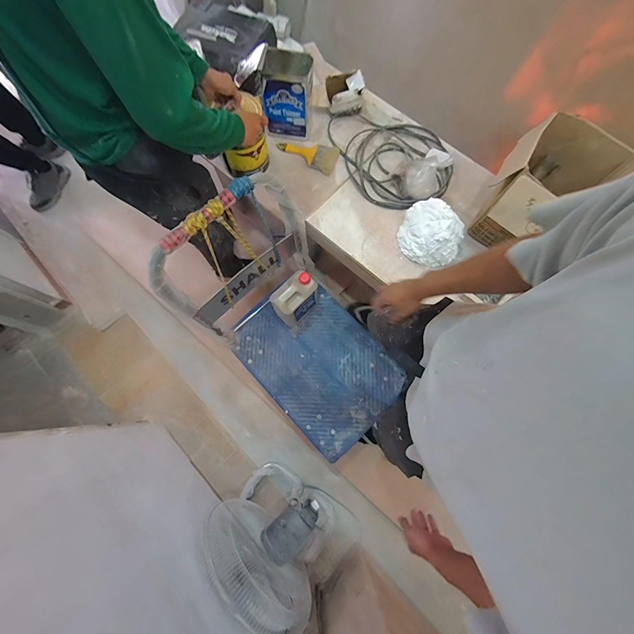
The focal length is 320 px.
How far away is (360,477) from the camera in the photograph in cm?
134.3

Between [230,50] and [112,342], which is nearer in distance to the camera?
[230,50]

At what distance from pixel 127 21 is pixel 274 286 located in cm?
116.5

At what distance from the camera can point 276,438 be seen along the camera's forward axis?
142.9cm

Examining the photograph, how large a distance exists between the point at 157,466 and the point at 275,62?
4.522 feet

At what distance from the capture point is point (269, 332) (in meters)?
1.365

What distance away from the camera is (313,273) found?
5.121 feet

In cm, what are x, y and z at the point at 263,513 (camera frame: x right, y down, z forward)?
(-20.1, 74.3, 121.4)

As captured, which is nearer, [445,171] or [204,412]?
[445,171]

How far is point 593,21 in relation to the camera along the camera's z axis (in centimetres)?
82.5

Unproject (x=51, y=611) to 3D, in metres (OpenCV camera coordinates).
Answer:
(-0.457, 0.506, 0.550)

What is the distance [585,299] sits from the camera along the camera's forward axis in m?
0.210

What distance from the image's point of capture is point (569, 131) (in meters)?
0.887

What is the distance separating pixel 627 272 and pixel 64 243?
6.423 ft

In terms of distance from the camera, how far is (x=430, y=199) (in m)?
1.017

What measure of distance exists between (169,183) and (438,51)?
1.041m

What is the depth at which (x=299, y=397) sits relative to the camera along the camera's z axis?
1.294 m

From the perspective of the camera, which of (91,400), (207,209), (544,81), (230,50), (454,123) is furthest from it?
(91,400)

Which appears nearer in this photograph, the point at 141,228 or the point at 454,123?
the point at 454,123

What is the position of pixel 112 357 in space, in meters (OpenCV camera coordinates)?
(-0.962, 0.192, 1.504)

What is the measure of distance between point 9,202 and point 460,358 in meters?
2.177

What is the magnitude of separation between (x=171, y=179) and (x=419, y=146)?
0.898 m

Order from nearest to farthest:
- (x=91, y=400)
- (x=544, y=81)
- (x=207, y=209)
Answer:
(x=207, y=209), (x=544, y=81), (x=91, y=400)
